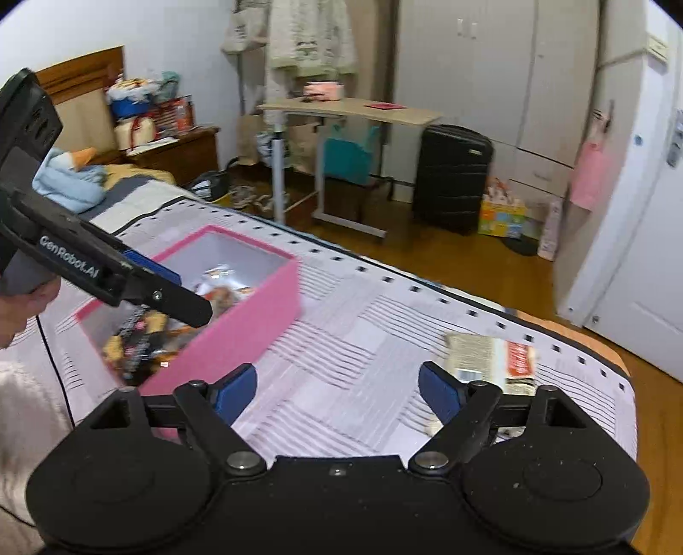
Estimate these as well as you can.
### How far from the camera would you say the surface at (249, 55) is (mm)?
About 1515 mm.

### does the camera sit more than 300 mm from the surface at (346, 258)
Yes.

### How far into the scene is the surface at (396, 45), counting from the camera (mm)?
About 1258 mm.

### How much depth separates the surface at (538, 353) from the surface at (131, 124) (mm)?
About 617 mm.

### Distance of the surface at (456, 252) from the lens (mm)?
About 1473 mm.

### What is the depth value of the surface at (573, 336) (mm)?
About 484 mm.

